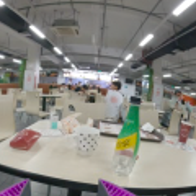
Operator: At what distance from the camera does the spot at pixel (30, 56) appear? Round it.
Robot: 635 centimetres.
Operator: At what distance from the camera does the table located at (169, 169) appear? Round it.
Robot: 41 centimetres.
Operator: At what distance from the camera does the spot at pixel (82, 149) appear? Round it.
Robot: 43 centimetres.
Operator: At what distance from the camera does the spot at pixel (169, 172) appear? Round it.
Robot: 38 centimetres.
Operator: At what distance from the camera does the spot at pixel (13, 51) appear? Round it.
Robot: 637 centimetres.
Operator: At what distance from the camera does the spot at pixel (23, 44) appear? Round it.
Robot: 596 centimetres.
